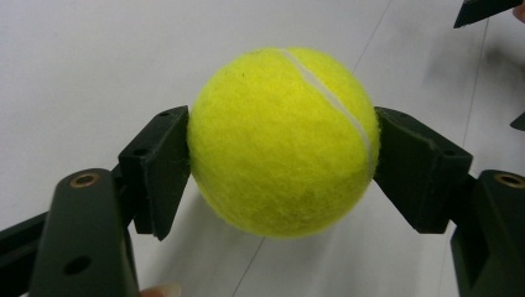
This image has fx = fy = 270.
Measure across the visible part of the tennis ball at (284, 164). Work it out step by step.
Actual size ≈ 5.1 cm
Endpoints: (284, 50), (284, 236)
Size in the image = 236 − 50 = 186 px
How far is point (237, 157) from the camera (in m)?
0.064
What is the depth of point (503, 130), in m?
0.203
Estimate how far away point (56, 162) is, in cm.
12.5
